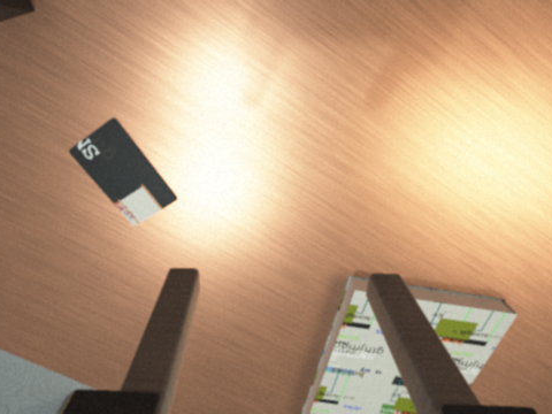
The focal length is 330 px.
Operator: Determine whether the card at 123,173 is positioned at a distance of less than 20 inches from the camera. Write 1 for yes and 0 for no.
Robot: 1
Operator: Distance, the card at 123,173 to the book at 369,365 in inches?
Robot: 12.2 inches
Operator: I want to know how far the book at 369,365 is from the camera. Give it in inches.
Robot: 14.0 inches
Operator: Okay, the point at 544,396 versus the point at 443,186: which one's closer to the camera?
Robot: The point at 443,186
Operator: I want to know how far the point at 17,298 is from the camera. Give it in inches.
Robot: 13.1 inches
